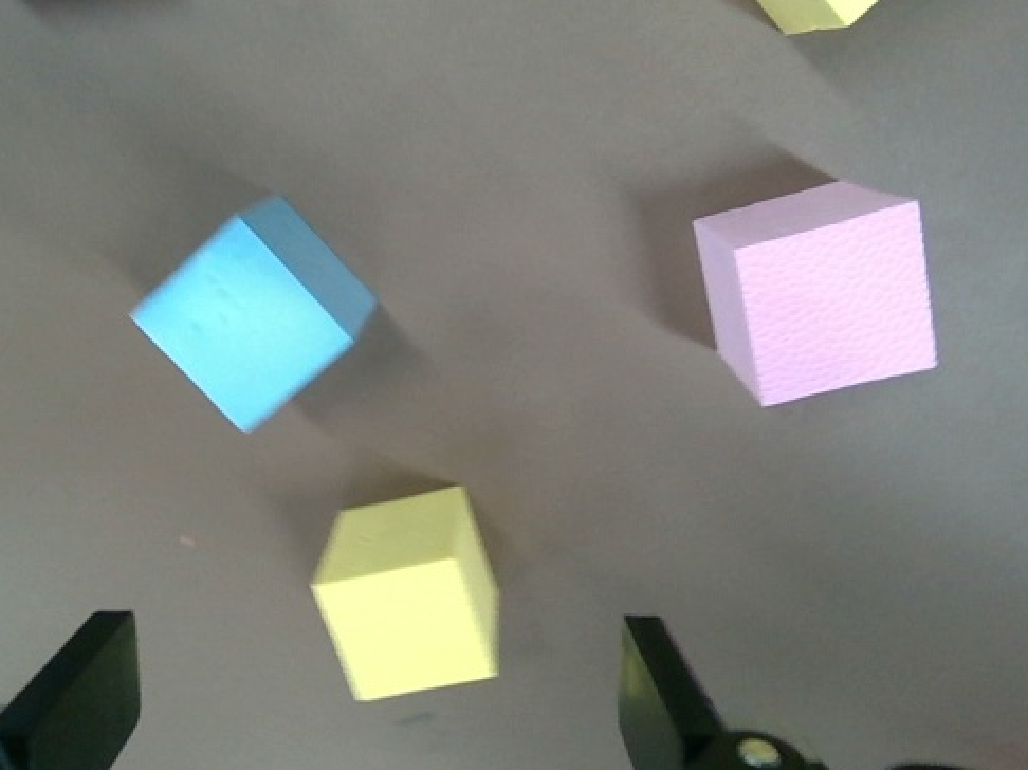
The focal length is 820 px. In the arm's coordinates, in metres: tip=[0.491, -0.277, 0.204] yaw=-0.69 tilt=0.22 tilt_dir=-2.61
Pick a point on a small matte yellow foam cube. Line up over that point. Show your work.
Small matte yellow foam cube: pixel (407, 595)
Where the gripper would land: (441, 353)
Gap right in the image ≈ -0.012 m
Gap up in the image ≈ -0.083 m
Image right, in the arm's axes = (cos(yaw), sin(yaw)) = (cos(-0.69), sin(-0.69)) = (0.771, -0.637)
Image up, in the arm's axes = (-sin(yaw), cos(yaw)) = (0.637, 0.771)
Move = gap right * image right + gap up * image up = -0.012 * (0.771, -0.637) + (-0.083) * (0.637, 0.771) = (-0.062, -0.056) m
New position = tip + move = (0.491, -0.277) + (-0.062, -0.056) = (0.429, -0.333) m
Length of the move = sqrt((-0.062)^2 + (-0.056)^2) = 0.084 m
Lined up to begin with (within 0.02 m)? 0.084 >= 0.02, so no
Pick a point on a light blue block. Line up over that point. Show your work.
Light blue block: pixel (265, 305)
Where the gripper would land: (441, 353)
Gap right in the image ≈ -0.060 m
Gap up in the image ≈ 0.037 m
Image right, in the arm's axes = (cos(yaw), sin(yaw)) = (cos(-0.69), sin(-0.69)) = (0.771, -0.637)
Image up, in the arm's axes = (-sin(yaw), cos(yaw)) = (0.637, 0.771)
Move = gap right * image right + gap up * image up = -0.060 * (0.771, -0.637) + 0.037 * (0.637, 0.771) = (-0.023, 0.067) m
New position = tip + move = (0.491, -0.277) + (-0.023, 0.067) = (0.468, -0.210) m
Length of the move = sqrt((-0.023)^2 + 0.067^2) = 0.071 m
Lined up to begin with (within 0.02 m)? 0.071 >= 0.02, so no
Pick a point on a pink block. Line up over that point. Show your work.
Pink block: pixel (815, 273)
Where the gripper would land: (441, 353)
Gap right in the image ≈ 0.132 m
Gap up in the image ≈ 0.049 m
Image right, in the arm's axes = (cos(yaw), sin(yaw)) = (cos(-0.69), sin(-0.69)) = (0.771, -0.637)
Image up, in the arm's axes = (-sin(yaw), cos(yaw)) = (0.637, 0.771)
Move = gap right * image right + gap up * image up = 0.132 * (0.771, -0.637) + 0.049 * (0.637, 0.771) = (0.133, -0.046) m
New position = tip + move = (0.491, -0.277) + (0.133, -0.046) = (0.624, -0.323) m
Length of the move = sqrt(0.133^2 + (-0.046)^2) = 0.141 m
Lined up to begin with (within 0.02 m)? 0.141 >= 0.02, so no
